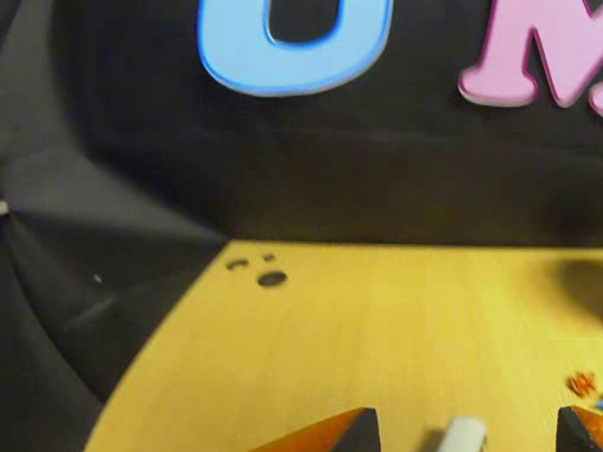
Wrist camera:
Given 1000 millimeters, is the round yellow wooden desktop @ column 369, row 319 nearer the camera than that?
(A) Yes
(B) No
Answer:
(A)
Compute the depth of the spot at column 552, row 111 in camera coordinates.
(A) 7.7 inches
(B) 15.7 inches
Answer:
(B)
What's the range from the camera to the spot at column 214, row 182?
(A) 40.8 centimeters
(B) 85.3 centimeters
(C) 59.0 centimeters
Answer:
(C)
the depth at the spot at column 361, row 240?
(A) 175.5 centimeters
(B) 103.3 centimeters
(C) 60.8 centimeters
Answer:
(C)
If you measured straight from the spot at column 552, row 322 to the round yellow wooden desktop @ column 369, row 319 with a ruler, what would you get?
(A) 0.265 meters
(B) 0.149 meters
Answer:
(A)
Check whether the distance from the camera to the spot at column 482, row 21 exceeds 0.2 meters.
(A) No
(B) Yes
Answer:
(B)
